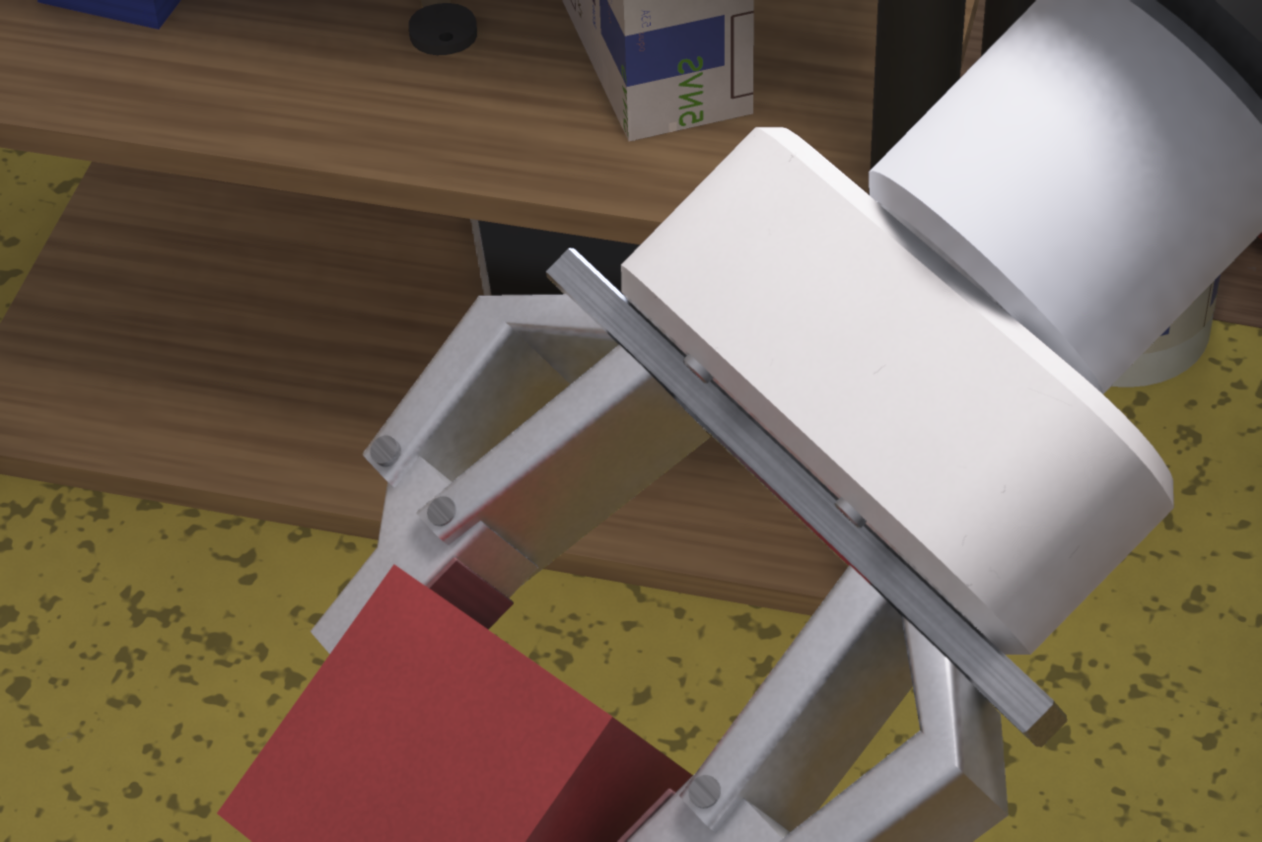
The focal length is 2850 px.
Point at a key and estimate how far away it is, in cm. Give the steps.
Pixel: (442, 28)
Opposite edges: (408, 27), (476, 27)
Apparent size = 476 - 408 = 68 px
Physical size: about 1.9 cm
Distance from the camera = focal length * physical size / apparent size = 2850 * 1.9 / 68 = 79.6 cm
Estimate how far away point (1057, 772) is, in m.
0.812
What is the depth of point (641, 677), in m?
0.840
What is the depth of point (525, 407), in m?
0.442
